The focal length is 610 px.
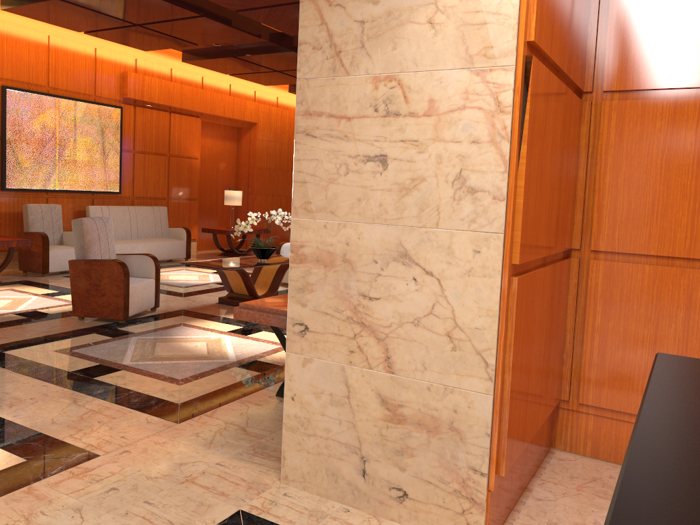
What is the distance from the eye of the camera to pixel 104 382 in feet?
13.1

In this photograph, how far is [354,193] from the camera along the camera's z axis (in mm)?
2485

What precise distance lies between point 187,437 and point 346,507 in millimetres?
1059

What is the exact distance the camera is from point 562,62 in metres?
2.58

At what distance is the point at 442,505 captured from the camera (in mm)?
2345

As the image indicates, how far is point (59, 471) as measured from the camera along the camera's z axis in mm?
2749

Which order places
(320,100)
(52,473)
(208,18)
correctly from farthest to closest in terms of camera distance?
(208,18), (52,473), (320,100)

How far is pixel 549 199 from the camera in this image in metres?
2.57

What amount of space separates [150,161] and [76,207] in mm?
1674

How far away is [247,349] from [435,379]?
2.92m

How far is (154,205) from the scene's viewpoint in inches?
429

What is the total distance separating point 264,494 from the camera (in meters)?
2.63

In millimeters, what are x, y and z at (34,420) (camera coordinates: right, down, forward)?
(-1724, 997, 3310)

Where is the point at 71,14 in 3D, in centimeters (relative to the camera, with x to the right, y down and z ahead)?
(-331, -266, 719)

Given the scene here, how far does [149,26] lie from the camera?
7.56 m

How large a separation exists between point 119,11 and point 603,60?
5.81 metres

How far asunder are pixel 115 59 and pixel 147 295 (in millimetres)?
5576

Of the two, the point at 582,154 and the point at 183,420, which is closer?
the point at 582,154

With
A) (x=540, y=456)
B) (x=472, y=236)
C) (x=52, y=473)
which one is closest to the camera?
(x=472, y=236)

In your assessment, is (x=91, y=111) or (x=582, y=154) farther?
(x=91, y=111)

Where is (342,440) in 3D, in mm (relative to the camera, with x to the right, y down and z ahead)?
(-33, 856, 2564)

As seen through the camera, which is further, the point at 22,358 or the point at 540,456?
the point at 22,358

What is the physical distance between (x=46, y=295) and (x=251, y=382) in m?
3.92
